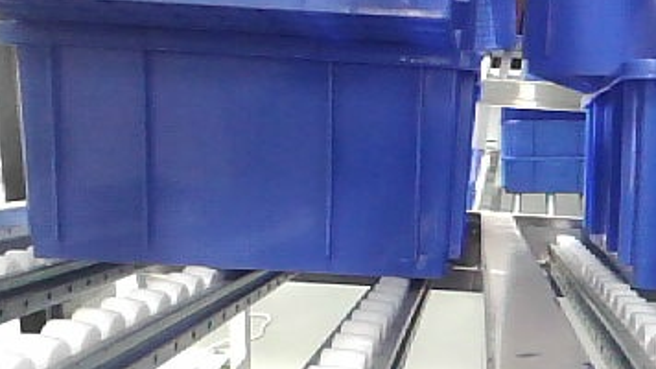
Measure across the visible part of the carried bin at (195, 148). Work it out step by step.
Real size ≈ 32.2 cm
Endpoints: (24, 139), (469, 164)
Size in the image = √((469 − 24)² + (164 − 139)²) = 446 px
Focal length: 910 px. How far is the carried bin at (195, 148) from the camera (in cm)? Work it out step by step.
Distance = focal length × real size ÷ size in the image = 910 × 32.2 ÷ 446 = 65.7 cm
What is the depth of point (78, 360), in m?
0.463
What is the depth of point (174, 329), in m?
0.565
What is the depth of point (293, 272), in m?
0.707
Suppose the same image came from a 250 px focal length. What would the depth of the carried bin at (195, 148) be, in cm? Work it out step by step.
Distance = focal length × real size ÷ size in the image = 250 × 32.2 ÷ 446 = 18.0 cm
